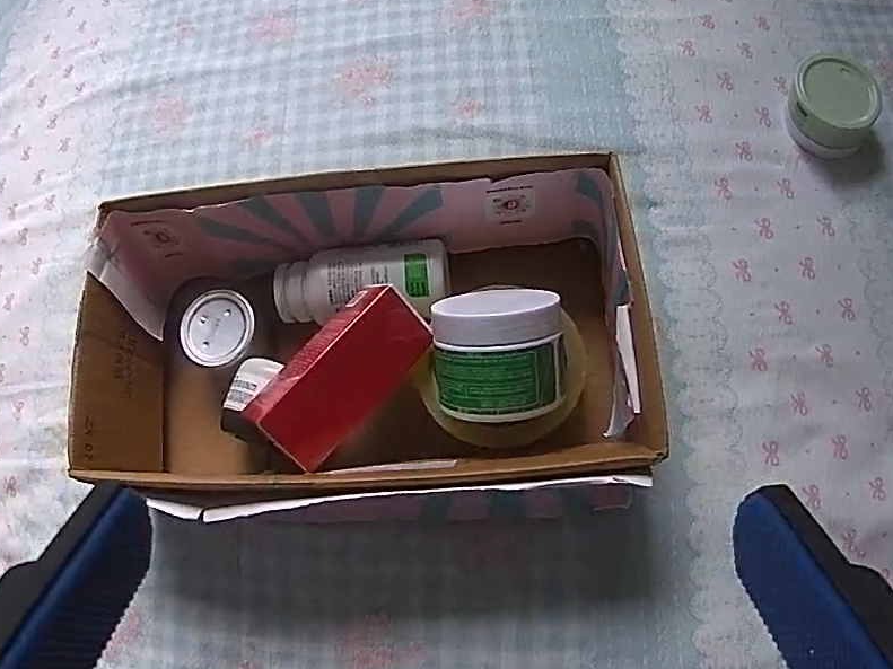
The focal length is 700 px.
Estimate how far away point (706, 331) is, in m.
0.421
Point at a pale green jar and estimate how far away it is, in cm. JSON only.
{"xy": [834, 103], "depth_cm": 41.9}
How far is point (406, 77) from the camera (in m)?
0.516
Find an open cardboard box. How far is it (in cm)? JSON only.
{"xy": [114, 380], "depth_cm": 39.2}
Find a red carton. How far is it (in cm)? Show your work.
Pixel: (340, 393)
Endpoints: (273, 445), (411, 307)
Span in pixels = sqrt((411 - 273)^2 + (445 - 307)^2) = 195 px
Physical span ≈ 10.5 cm
Distance from the camera = focal length * physical span / span in pixels = 700 * 10.5 / 195 = 37.7 cm
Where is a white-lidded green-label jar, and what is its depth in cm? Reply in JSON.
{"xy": [498, 357], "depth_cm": 33.8}
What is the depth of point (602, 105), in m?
0.483
